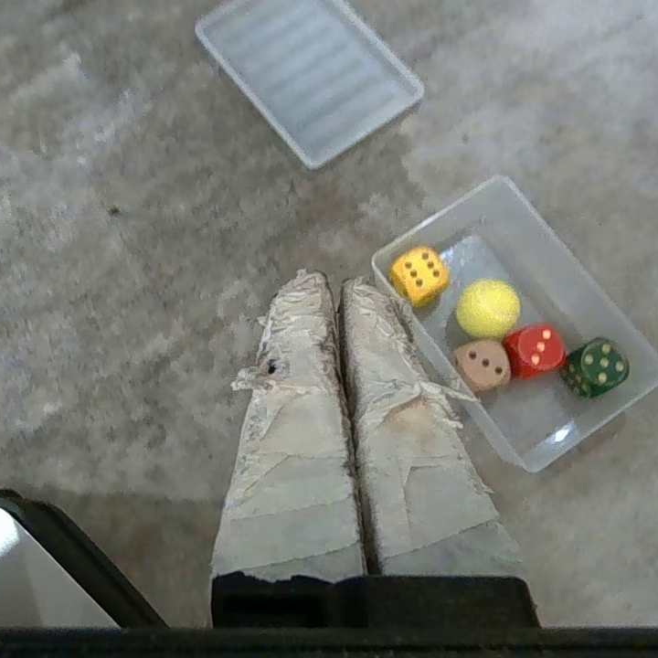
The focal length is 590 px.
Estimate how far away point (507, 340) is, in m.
0.620
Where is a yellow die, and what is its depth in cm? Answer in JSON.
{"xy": [417, 270], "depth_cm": 62.8}
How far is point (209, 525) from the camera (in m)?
0.627
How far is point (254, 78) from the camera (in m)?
0.765
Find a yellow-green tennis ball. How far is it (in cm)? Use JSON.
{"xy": [490, 304], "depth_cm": 61.0}
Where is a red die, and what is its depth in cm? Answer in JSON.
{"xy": [535, 348], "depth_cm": 60.2}
